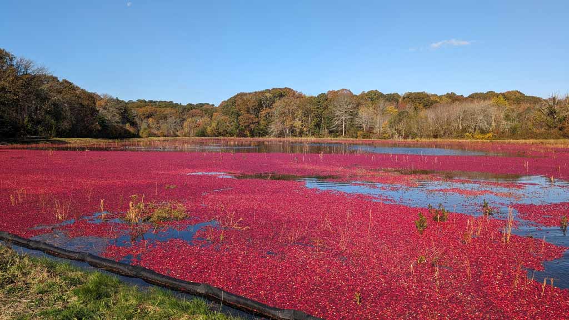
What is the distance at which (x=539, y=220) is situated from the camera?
11.8 m

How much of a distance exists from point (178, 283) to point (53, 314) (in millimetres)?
1924

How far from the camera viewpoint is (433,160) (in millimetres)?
32750

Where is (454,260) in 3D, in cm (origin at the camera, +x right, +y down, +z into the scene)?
(400, 236, 809)

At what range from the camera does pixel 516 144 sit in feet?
190

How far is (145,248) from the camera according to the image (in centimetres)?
855

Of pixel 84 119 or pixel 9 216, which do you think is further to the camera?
pixel 84 119

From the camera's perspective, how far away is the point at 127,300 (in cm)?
527

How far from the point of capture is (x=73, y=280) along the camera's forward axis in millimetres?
5859

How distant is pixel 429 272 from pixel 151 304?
5.49 m

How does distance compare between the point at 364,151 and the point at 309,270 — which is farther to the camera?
the point at 364,151

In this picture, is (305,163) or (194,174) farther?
(305,163)

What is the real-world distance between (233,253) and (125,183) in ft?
40.1

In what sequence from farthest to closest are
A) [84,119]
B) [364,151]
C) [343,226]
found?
[84,119]
[364,151]
[343,226]

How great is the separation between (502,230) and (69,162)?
29695 millimetres

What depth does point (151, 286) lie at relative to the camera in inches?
250

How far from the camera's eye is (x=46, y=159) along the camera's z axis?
30.1 metres

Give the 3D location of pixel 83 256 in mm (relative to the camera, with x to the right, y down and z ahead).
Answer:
(-4272, 2062, 7328)

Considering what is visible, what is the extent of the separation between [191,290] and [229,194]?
32.6 ft

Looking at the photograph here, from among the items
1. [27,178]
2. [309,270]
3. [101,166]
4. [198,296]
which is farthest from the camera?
[101,166]

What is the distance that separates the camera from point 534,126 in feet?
225

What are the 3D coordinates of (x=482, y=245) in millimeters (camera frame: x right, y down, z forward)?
(5254, 2269, 9164)

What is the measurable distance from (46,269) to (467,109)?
8587 cm
